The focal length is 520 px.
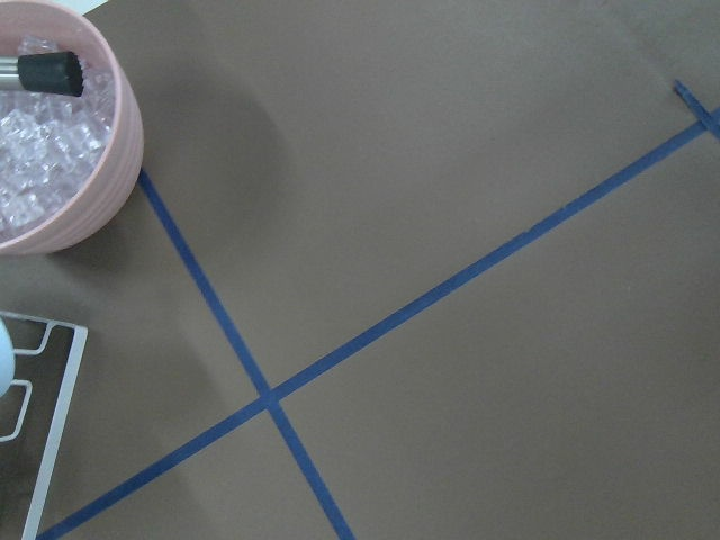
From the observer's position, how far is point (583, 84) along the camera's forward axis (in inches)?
16.43

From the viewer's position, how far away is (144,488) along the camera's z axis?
0.39m

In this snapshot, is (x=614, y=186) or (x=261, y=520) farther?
(x=614, y=186)

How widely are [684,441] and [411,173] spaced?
271 mm

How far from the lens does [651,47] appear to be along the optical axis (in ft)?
1.37

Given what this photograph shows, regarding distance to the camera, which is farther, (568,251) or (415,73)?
(415,73)

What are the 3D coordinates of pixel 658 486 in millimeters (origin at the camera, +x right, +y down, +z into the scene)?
(200, 144, 350)

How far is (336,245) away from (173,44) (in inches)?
9.52

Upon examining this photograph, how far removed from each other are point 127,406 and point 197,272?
0.11 meters

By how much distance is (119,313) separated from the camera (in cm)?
41.7

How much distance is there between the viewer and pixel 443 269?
15.63 inches

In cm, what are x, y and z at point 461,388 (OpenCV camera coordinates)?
(7.3, 8.3, 37.7)

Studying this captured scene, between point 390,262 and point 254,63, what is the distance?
214 millimetres

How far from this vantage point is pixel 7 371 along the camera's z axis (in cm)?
32.6

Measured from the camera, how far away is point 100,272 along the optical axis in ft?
1.40

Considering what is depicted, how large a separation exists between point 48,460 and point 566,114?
1.575ft

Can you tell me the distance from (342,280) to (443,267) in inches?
3.07

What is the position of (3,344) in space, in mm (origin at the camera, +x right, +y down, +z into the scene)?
(-221, 44, 323)

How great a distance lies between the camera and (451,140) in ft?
1.38

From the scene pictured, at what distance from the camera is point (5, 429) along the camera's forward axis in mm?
405

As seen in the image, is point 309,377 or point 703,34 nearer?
point 309,377
